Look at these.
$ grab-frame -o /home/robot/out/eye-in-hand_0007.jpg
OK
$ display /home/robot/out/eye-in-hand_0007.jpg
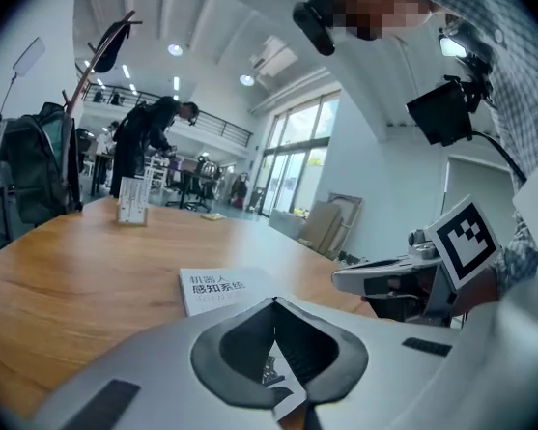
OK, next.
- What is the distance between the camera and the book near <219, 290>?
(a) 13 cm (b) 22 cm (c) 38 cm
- b
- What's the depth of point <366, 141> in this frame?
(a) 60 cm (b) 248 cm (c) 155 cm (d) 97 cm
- b
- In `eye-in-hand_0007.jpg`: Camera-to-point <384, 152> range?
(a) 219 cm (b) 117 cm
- a
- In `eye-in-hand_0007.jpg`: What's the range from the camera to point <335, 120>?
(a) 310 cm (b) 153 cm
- a
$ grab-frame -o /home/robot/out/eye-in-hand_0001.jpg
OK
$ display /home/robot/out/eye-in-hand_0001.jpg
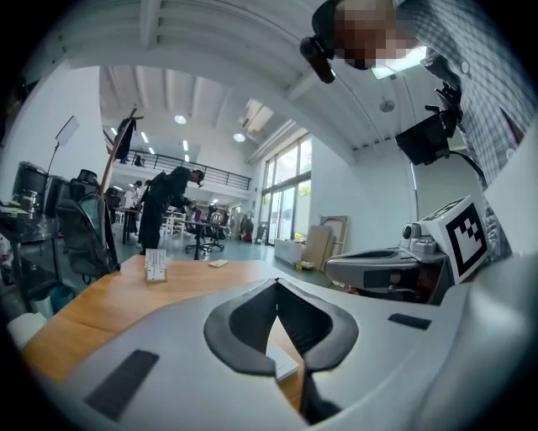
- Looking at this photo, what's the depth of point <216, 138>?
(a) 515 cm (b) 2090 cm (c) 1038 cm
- a
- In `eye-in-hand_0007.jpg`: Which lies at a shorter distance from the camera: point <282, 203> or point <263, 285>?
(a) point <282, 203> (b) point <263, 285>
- b
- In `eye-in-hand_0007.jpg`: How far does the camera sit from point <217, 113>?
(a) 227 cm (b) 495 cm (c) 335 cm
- b
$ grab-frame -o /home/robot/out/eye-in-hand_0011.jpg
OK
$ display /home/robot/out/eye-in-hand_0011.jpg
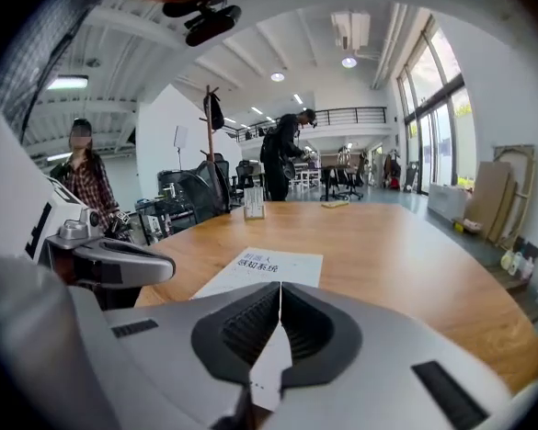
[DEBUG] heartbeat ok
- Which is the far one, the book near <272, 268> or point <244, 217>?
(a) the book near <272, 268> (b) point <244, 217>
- b
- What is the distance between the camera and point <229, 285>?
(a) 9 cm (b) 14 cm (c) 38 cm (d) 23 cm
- d
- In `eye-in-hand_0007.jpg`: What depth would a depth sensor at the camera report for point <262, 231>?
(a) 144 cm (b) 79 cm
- b
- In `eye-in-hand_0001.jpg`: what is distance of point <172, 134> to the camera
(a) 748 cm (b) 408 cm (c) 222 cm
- b
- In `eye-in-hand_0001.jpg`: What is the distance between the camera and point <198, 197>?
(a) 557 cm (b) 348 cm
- a
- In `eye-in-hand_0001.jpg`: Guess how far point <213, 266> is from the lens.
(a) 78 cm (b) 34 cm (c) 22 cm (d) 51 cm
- a
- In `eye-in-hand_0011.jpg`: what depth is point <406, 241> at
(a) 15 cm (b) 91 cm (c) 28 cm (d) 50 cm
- c
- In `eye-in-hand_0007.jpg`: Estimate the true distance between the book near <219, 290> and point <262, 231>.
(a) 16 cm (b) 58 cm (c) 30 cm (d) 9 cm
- b
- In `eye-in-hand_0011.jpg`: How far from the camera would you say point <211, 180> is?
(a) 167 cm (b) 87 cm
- b
